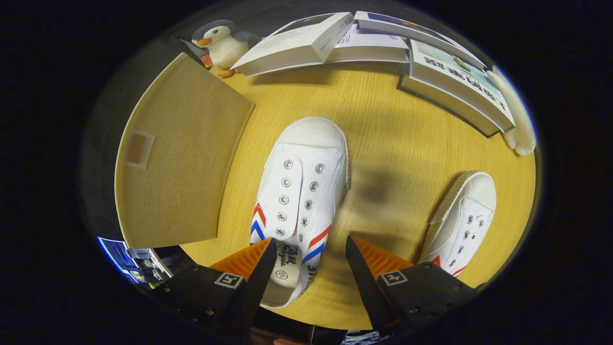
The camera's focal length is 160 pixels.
What is the distance between the camera and the table at (x=383, y=143)? [inches] Just the number.
Answer: 6.4
